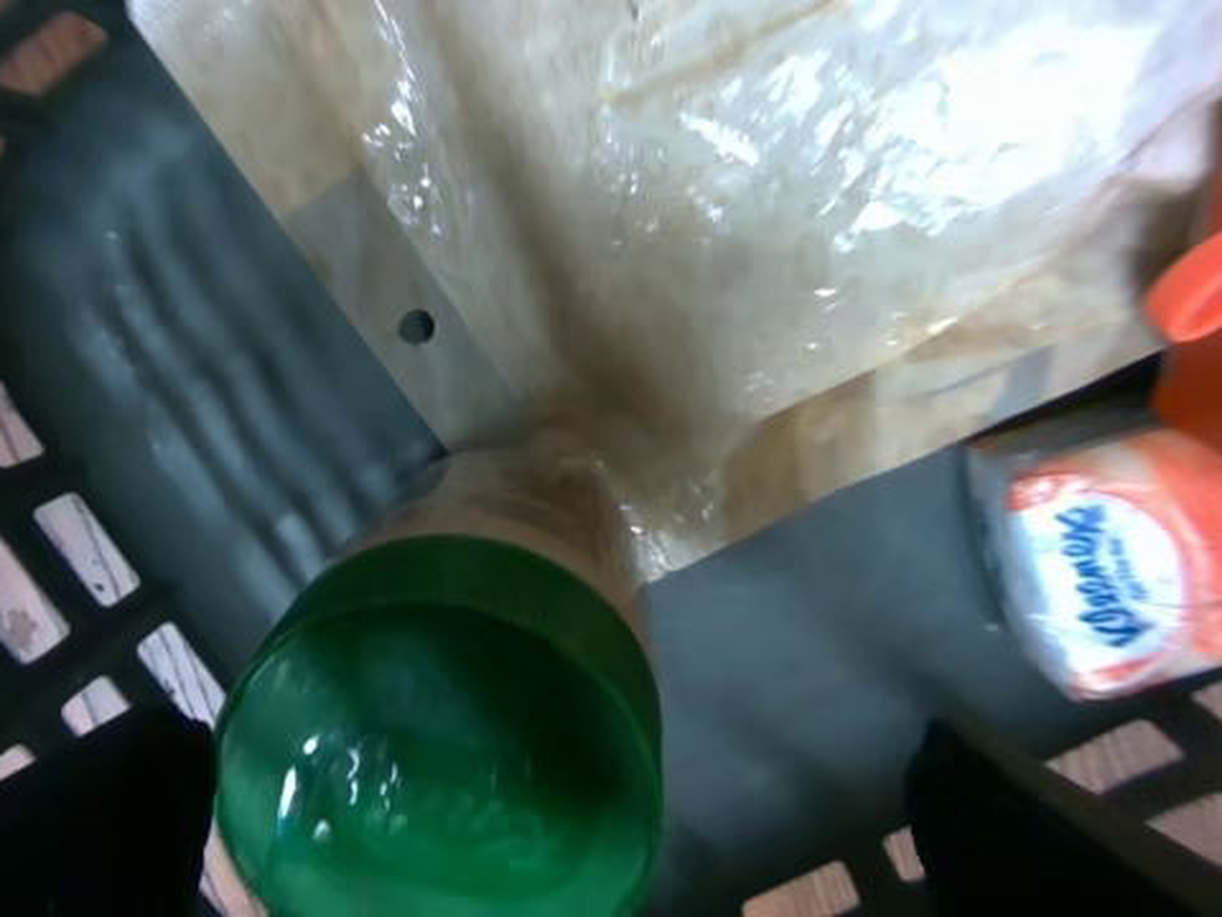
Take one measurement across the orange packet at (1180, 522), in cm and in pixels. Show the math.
Real span ≈ 4.7 cm
Opposite edges: (1155, 432), (1221, 663)
Apparent span = √((1221 − 1155)² + (663 − 432)²) = 240 px
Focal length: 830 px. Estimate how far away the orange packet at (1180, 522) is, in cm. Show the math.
Distance from the camera = focal length × real span ÷ apparent span = 830 × 4.7 ÷ 240 = 16.3 cm
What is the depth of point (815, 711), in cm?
20.1
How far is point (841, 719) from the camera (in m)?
0.200
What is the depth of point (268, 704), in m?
0.112
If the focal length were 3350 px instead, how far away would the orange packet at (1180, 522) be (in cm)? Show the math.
Distance from the camera = focal length × real span ÷ apparent span = 3350 × 4.7 ÷ 240 = 65.6 cm
